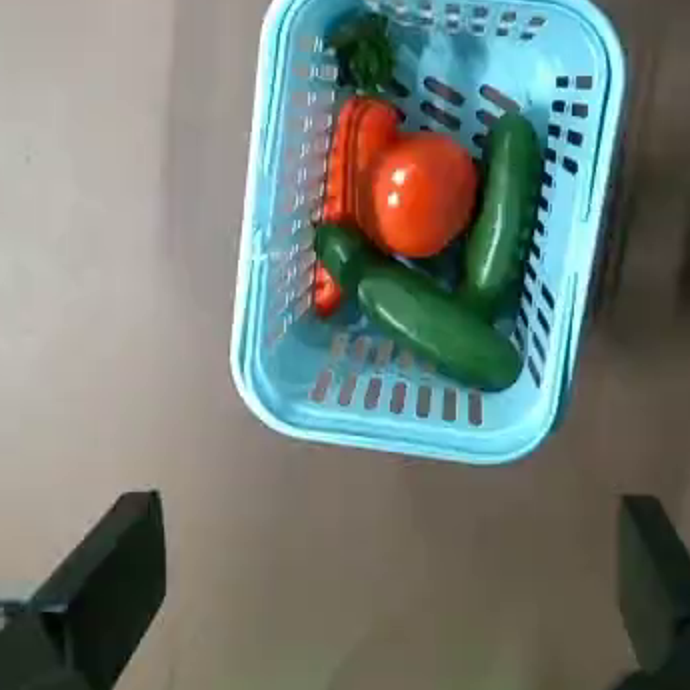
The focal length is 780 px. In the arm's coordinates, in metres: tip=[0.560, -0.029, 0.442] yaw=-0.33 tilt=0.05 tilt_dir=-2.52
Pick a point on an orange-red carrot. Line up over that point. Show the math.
Orange-red carrot: at (349, 171)
Going straight down, the gripper lands at: (445, 224)
Gap right in the image: about -0.067 m
Gap up in the image: about 0.035 m
Image right, in the arm's axes = (cos(yaw), sin(yaw)) = (cos(-0.33), sin(-0.33)) = (0.946, -0.324)
Image up, in the arm's axes = (-sin(yaw), cos(yaw)) = (0.324, 0.946)
Move = gap right * image right + gap up * image up = -0.067 * (0.946, -0.324) + 0.035 * (0.324, 0.946) = (-0.052, 0.055) m
Goal = tip + move = (0.560, -0.029) + (-0.052, 0.055) = (0.508, 0.026) m
Distance to move = sqrt((-0.052)^2 + 0.055^2) = 0.076 m
Lined up before the move (within 0.02 m)? 0.076 >= 0.02, so no
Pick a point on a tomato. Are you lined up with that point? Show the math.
Tomato: at (423, 193)
Going straight down, the gripper lands at: (445, 224)
Gap right in the image: about -0.014 m
Gap up in the image: about 0.023 m
Image right, in the arm's axes = (cos(yaw), sin(yaw)) = (cos(-0.33), sin(-0.33)) = (0.946, -0.324)
Image up, in the arm's axes = (-sin(yaw), cos(yaw)) = (0.324, 0.946)
Move = gap right * image right + gap up * image up = -0.014 * (0.946, -0.324) + 0.023 * (0.324, 0.946) = (-0.006, 0.026) m
Goal = tip + move = (0.560, -0.029) + (-0.006, 0.026) = (0.554, -0.003) m
Distance to move = sqrt((-0.006)^2 + 0.026^2) = 0.027 m
Lined up (within 0.02 m)? 0.027 >= 0.02, so no
